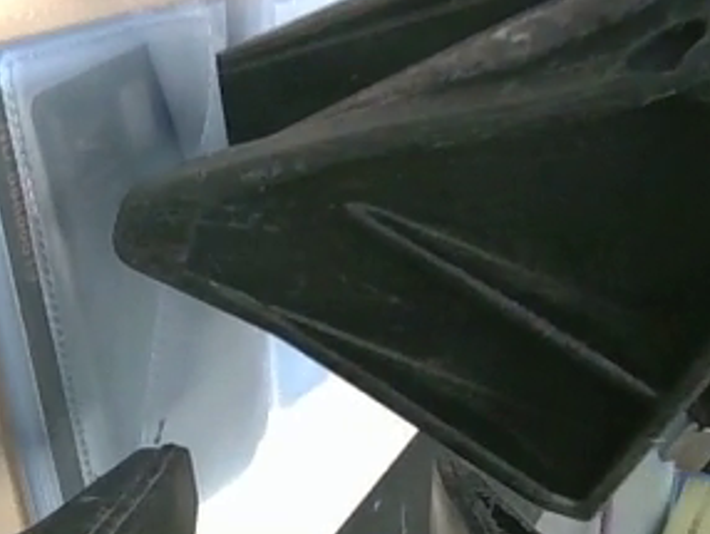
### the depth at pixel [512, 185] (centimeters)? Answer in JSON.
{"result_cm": 12.7}

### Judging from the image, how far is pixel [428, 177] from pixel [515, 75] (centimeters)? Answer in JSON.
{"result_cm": 1.7}

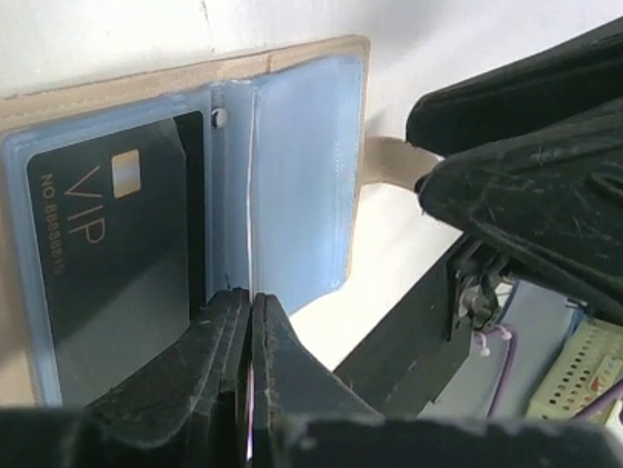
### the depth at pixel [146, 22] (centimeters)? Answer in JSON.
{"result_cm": 14.7}

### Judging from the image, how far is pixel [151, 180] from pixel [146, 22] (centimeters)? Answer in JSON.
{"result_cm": 4.0}

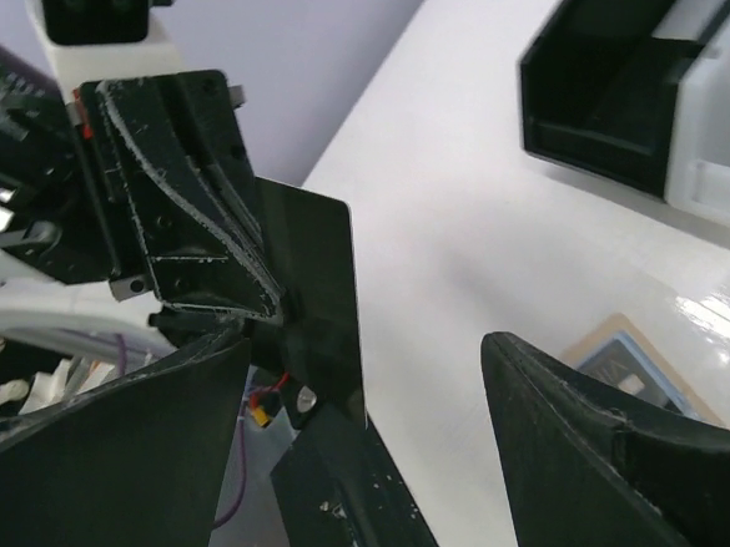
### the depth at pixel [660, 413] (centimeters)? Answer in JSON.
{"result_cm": 8.1}

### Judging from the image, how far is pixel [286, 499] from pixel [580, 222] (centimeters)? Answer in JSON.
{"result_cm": 35.0}

